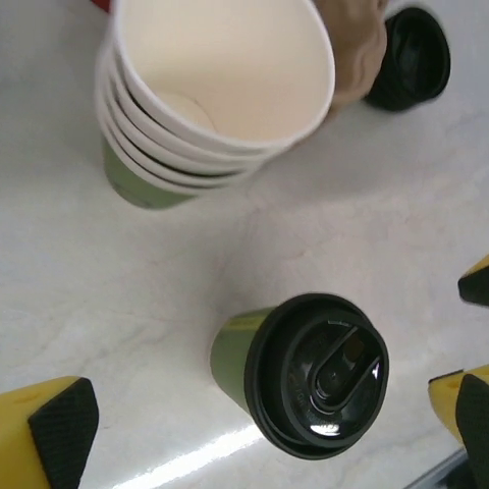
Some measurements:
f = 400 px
Determine if the loose black lid near (413, 58) is positioned left of the end effector. Write 1 for yes and 0 for no.
Answer:
0
How far must I translate sideways so my jaws align with the lidded cup near (311, 376) in centimetres? Leave out the unit. Count left as positive.
Answer:
-1.9
How far vertically does the loose black lid near (413, 58) sit from the gripper's forward line, in the gripper's own frame in centimetres? Leave out the unit. Positive means down.
Answer:
-6.7
